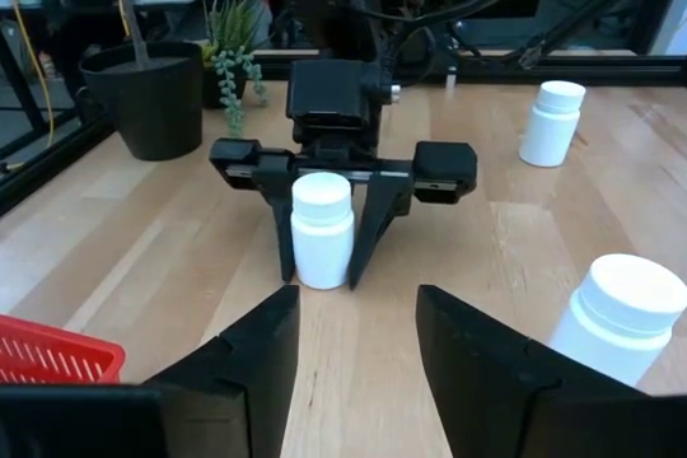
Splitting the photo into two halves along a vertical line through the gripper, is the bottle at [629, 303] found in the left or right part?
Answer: right
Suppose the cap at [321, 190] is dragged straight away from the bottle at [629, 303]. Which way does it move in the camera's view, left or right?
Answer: left
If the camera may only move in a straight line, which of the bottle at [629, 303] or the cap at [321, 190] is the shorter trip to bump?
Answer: the bottle
